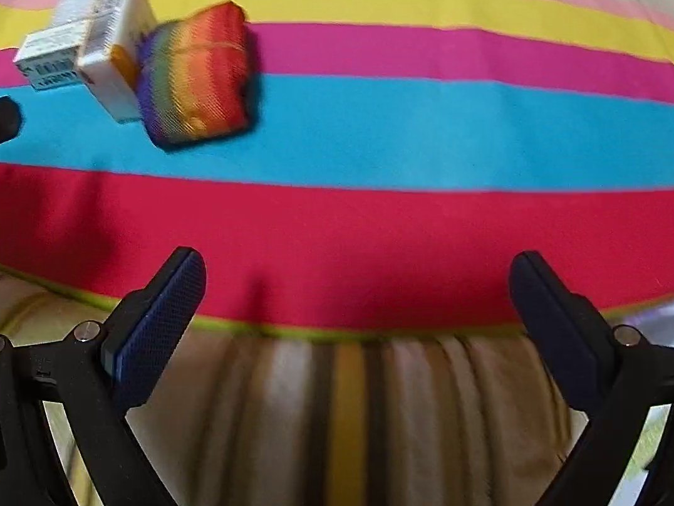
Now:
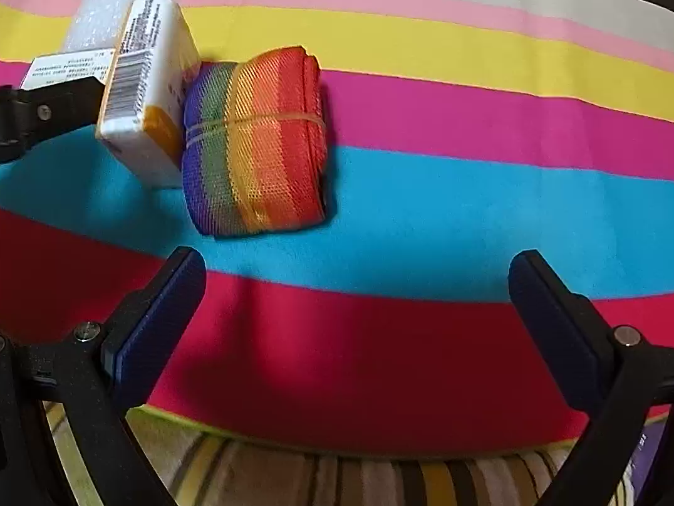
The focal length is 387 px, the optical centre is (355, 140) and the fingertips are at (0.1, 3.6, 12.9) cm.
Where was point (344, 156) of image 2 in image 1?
[267, 80]
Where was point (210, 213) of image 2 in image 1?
[159, 123]
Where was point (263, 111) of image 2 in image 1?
[199, 45]
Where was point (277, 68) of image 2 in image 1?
[212, 16]
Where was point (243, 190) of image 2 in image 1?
[184, 104]
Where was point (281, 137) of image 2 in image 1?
[211, 60]
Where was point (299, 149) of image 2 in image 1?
[226, 69]
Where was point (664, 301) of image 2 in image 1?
[582, 200]
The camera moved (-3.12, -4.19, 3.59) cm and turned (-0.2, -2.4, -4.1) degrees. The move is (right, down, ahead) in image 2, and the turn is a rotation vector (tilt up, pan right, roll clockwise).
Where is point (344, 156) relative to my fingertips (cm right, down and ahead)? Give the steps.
Same point in image 1: (267, 80)
Lens distortion: small
Without the rotation = (267, 80) rotated by (0.2, 2.4, 4.1) degrees = (288, 74)
Shift in y = 74 − 156 = -82 px
Pixels from centre = 74 − 140 = -66 px
Depth = (focal length × move down − pixels from centre × move ahead) ÷ shift = (387 × (-4.19) − (-66) × 3.59) ÷ (-82) = (-1621.53 − (-236.94)) ÷ (-82) = -1384.59 ÷ (-82) = 16.9 cm
Right of the camera = (x − centre x) × depth ÷ focal length = (344 − 355) × 16.9 ÷ 387 = -0.5 cm
Down from the camera = (y − centre y) × depth ÷ focal length = (156 − 140) × 16.9 ÷ 387 = 0.7 cm
Offset = (right, down, depth) − fingertips = (-0.5, 0.7, 16.9) − (0.1, 3.6, 12.9) = (-0.6, -2.9, 4.0) cm
If I closed now, would that point be between the fingertips? no
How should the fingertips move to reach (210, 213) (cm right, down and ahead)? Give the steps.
Same point in image 1: (159, 123)
Lens distortion: too large to triangulate
Estimated depth ≈ 13.4 cm
Right of the camera ≈ -5.4 cm
Down from the camera ≈ 2.7 cm
Offset = (right, down, depth) − fingertips = (-5.4, 2.7, 13.4) − (0.1, 3.6, 12.9) = (-5.5, -0.9, 0.5) cm
If I closed now, would that point be between the fingertips? no
